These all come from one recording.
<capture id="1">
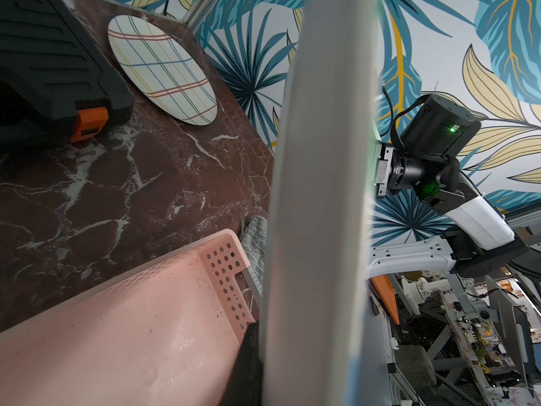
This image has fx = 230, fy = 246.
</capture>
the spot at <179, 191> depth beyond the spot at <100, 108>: 0.130 metres
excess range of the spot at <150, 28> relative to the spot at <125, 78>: 0.109 metres
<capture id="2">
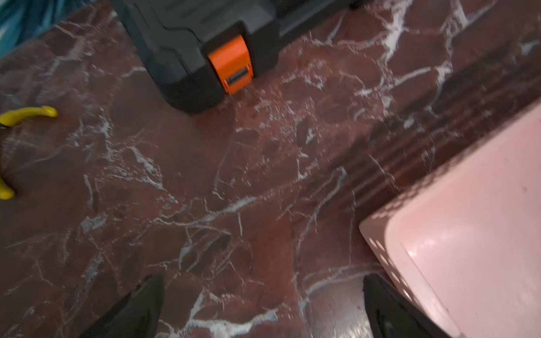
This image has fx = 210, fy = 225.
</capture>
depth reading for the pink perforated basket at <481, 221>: 0.205 metres
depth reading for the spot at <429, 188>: 0.143 metres
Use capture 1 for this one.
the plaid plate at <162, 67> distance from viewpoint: 0.512 metres
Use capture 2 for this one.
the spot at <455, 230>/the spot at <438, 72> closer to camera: The spot at <455, 230>
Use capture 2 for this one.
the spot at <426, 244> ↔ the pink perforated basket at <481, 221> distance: 0.056 metres
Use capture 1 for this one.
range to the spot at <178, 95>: 0.515 metres
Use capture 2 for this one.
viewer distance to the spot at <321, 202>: 0.220 metres
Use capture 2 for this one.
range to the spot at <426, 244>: 0.203 metres
